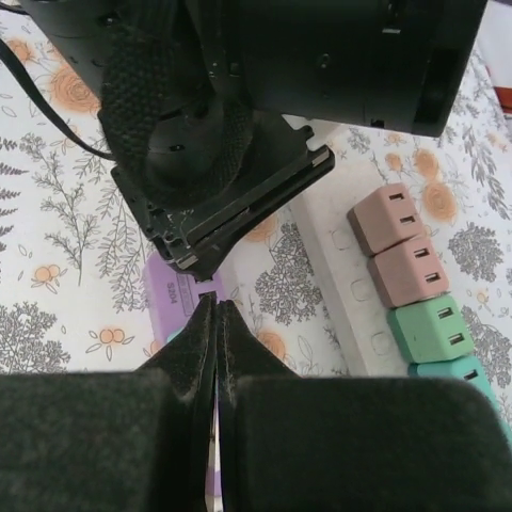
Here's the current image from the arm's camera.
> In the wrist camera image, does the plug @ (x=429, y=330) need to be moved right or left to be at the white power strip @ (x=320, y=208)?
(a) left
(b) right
(a) left
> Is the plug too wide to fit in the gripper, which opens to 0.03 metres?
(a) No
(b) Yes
(b) Yes
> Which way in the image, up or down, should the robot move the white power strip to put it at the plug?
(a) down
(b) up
(a) down
